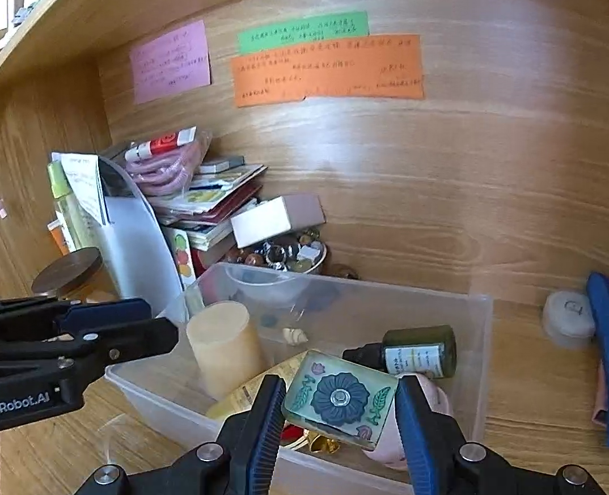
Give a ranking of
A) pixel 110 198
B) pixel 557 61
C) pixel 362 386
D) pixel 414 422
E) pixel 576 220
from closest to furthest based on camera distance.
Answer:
pixel 414 422 → pixel 362 386 → pixel 557 61 → pixel 576 220 → pixel 110 198

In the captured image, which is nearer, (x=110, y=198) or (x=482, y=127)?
(x=482, y=127)

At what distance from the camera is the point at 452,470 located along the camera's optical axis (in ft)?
0.21

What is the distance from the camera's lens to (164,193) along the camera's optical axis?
35.6cm

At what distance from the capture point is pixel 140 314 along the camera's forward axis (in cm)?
19.4

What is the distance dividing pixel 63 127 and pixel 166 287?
1.002 ft

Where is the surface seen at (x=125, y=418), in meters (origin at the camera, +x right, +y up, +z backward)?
(-0.172, -0.151, -0.267)

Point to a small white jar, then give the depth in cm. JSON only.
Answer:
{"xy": [568, 317], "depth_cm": 26.2}

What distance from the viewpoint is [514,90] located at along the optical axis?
24.7cm

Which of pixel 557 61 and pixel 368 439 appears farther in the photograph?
pixel 557 61

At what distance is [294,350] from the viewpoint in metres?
0.32

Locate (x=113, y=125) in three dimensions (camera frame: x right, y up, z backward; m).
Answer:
(-0.305, 0.205, -0.478)

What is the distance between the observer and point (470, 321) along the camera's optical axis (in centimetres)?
24.4

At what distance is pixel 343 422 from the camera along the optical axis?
102 mm

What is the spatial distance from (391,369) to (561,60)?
30.6 cm

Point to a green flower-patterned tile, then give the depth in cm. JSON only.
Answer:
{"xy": [341, 398], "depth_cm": 10.8}

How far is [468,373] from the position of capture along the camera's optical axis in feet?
0.80

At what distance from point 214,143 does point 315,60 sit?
0.555ft

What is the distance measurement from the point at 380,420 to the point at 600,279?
30.1cm
